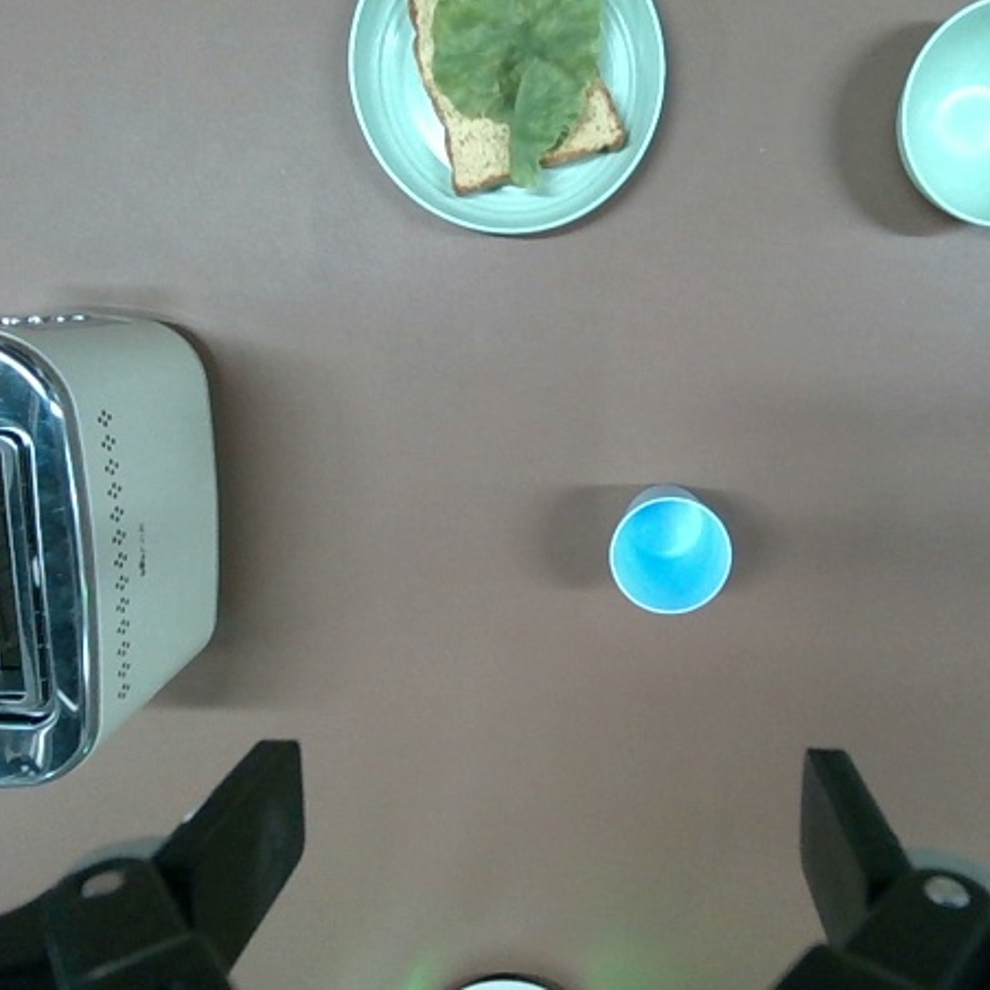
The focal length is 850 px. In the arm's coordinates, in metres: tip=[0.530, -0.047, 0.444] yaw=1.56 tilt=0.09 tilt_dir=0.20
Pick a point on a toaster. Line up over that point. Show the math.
Toaster: pixel (58, 454)
Spot straight below the gripper: (581, 452)
Gap right in the picture ≈ -0.260 m
Gap up in the picture ≈ 0.030 m
Picture right, in the arm's axes = (cos(yaw), sin(yaw)) = (cos(1.56), sin(1.56)) = (0.011, 1.000)
Picture up, in the arm's axes = (-sin(yaw), cos(yaw)) = (-1.000, 0.011)
Move = gap right × picture right + gap up × picture up = -0.260 × (0.011, 1.000) + 0.030 × (-1.000, 0.011) = (-0.033, -0.260) m
New position = tip + move = (0.530, -0.047) + (-0.033, -0.260) = (0.497, -0.307) m
Length of the move = √((-0.033)² + (-0.260)²) = 0.262 m
Lined up already (within 0.02 m)? 0.262 ≥ 0.02, so no
